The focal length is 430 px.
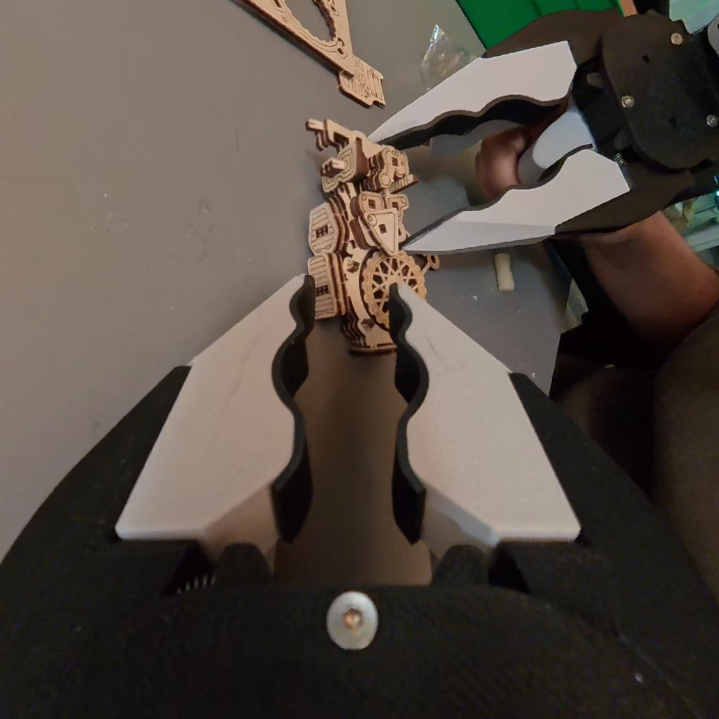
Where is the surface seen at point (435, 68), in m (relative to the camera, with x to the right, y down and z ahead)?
(0.050, -0.198, 0.277)

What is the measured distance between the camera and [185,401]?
8.7cm

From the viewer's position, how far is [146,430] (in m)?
0.081

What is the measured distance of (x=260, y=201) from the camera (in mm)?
155

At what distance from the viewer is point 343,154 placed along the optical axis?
159 millimetres

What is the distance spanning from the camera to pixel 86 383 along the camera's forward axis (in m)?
0.105

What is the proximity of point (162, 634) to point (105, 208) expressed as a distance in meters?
0.108

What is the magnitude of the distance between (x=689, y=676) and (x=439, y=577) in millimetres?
29

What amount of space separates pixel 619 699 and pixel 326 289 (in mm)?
131

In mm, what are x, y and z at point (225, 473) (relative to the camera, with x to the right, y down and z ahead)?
(-22, 18, 73)

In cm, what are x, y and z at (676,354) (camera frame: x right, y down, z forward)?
(20.7, -0.5, 28.4)

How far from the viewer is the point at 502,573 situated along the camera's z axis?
0.222 feet

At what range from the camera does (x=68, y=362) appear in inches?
4.06

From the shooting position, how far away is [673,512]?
222mm

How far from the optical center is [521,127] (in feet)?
0.746

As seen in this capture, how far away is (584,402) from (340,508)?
22.0 cm
